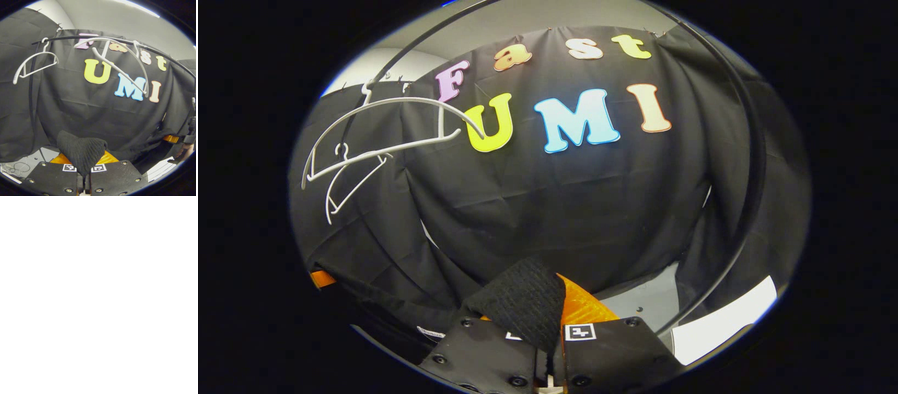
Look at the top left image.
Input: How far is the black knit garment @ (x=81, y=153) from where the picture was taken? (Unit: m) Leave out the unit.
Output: 0.070
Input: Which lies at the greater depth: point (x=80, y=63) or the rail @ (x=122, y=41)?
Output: point (x=80, y=63)
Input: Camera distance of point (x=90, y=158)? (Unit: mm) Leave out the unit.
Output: 65
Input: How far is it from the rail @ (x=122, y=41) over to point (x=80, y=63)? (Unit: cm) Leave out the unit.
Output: 52.8
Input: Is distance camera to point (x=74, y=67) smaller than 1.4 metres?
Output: yes
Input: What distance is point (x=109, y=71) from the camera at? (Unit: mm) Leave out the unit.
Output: 664
